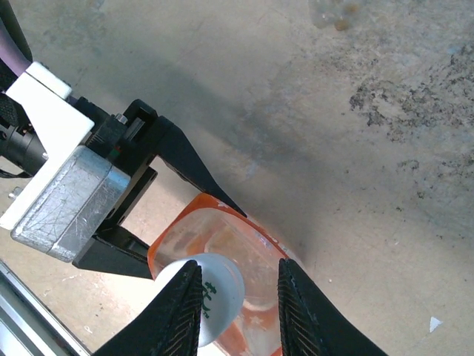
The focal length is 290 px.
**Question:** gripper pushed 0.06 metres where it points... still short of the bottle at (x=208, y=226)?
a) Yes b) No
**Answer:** a) Yes

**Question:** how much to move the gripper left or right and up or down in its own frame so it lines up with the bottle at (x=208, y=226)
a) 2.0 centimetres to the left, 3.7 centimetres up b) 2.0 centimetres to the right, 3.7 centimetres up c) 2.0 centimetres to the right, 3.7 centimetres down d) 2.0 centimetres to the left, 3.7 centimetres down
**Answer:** d) 2.0 centimetres to the left, 3.7 centimetres down

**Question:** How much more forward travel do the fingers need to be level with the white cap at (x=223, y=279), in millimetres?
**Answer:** 10 millimetres

